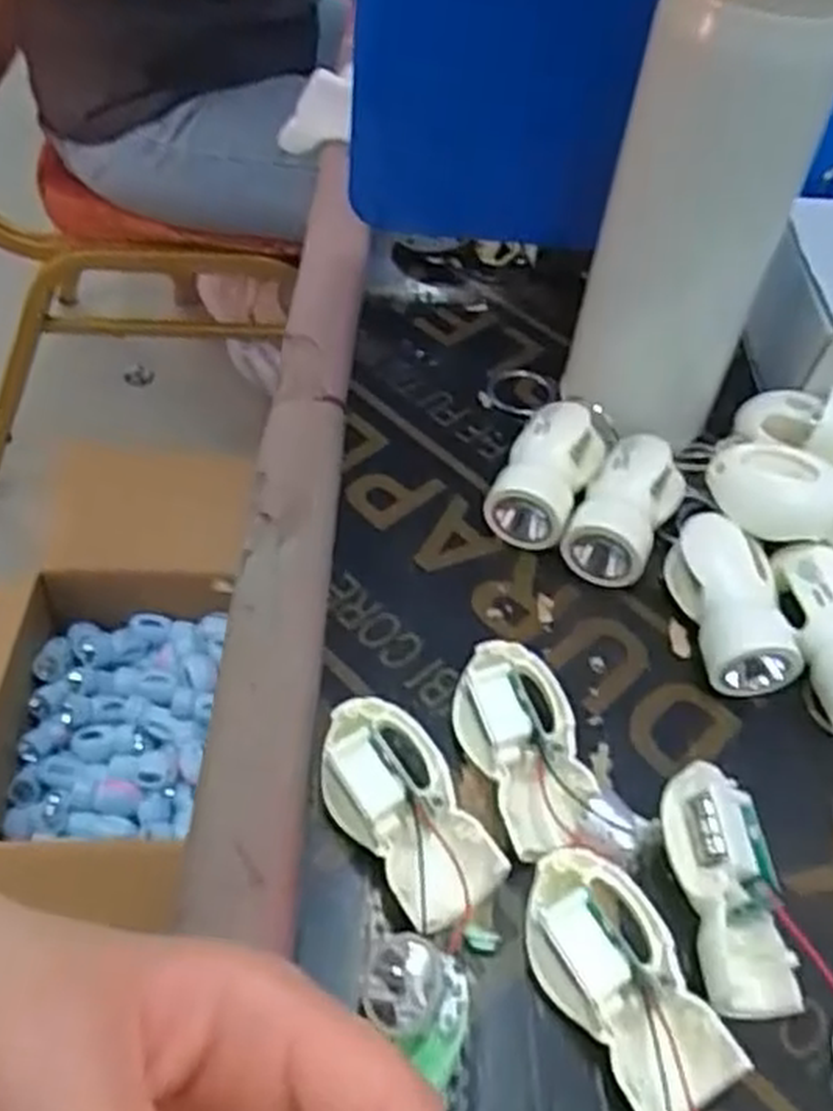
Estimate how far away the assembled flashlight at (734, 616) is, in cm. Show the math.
Endpoints: (691, 515), (771, 694)
Physical size ≈ 6.9 cm
Apparent size = √((771 − 691)² + (694 − 515)²) = 196 px
Focal length ≈ 940 px
Distance = focal length × physical size ÷ apparent size = 940 × 6.9 ÷ 196 = 33.1 cm
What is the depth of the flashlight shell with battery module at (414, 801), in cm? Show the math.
Endpoints: (332, 711), (478, 909)
Physical size ≈ 7.1 cm
Apparent size = √((478 − 332)² + (909 − 711)²) = 246 px
Distance = focal length × physical size ÷ apparent size = 940 × 7.1 ÷ 246 = 27.1 cm
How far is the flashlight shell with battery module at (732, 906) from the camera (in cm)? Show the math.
Endpoints: (691, 762), (766, 1020)
Physical size ≈ 7.4 cm
Apparent size = √((766 − 691)² + (1020 − 762)²) = 269 px
Distance = focal length × physical size ÷ apparent size = 940 × 7.4 ÷ 269 = 25.9 cm
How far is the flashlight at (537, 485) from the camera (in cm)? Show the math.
Endpoints: (586, 404), (506, 544)
Physical size ≈ 6.2 cm
Apparent size = √((586 − 506)² + (544 − 404)²) = 161 px
Distance = focal length × physical size ÷ apparent size = 940 × 6.2 ÷ 161 = 36.2 cm
